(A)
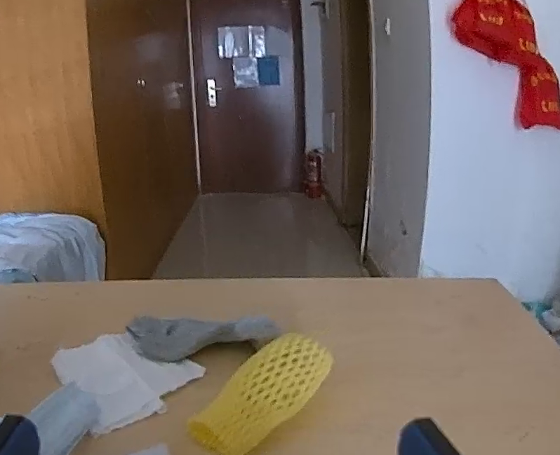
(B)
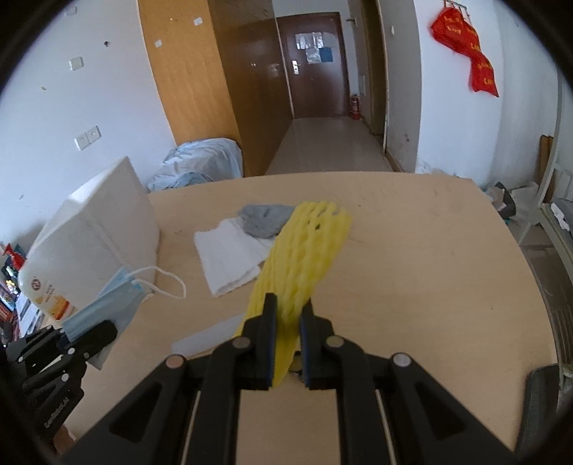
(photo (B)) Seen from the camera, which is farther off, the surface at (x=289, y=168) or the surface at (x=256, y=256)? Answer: Comparing the surface at (x=289, y=168) with the surface at (x=256, y=256), the object at greater depth is the surface at (x=289, y=168).
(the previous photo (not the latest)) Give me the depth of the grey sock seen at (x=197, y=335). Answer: The grey sock seen at (x=197, y=335) appears at a camera distance of 15.9 inches.
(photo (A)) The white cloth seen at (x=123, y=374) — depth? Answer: Relative to the camera, the white cloth seen at (x=123, y=374) sits at a depth of 13.6 inches.
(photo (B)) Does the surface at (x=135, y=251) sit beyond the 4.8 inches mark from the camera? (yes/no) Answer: yes
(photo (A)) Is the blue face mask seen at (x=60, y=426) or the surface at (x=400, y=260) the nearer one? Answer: Of the blue face mask seen at (x=60, y=426) and the surface at (x=400, y=260), the lower depth value goes to the blue face mask seen at (x=60, y=426).
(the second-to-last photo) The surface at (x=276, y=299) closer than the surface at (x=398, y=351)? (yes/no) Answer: no
